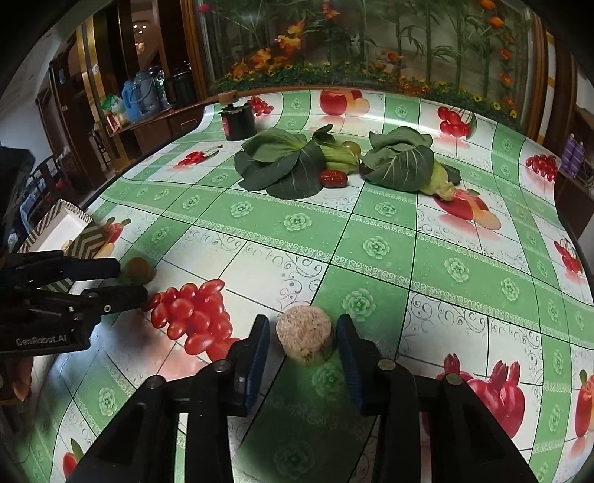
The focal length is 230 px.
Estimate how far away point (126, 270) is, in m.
0.150
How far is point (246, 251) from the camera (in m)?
0.172
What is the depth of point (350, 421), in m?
0.094
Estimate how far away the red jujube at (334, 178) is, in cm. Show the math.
Real span ~ 2.7 cm
Endpoints: (320, 178), (348, 178)
Span in the image = 348 - 320 = 28 px
Distance from the camera = focal length * real span / span in the image = 230 * 2.7 / 28 = 22.2 cm
